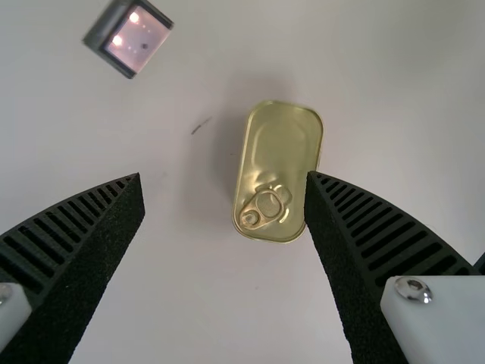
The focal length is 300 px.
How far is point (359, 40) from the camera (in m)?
0.263
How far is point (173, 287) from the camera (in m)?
0.276
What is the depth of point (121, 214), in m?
0.117
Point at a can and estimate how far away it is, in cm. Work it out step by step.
Location: (283, 136)
Opposite edges: (266, 239), (289, 103)
Size in the image = sqrt((289 - 266)^2 + (239 - 103)^2) = 138 px
Real size ≈ 10.0 cm
Depth = focal length * real size / size in the image = 300 * 10.0 / 138 = 21.7 cm
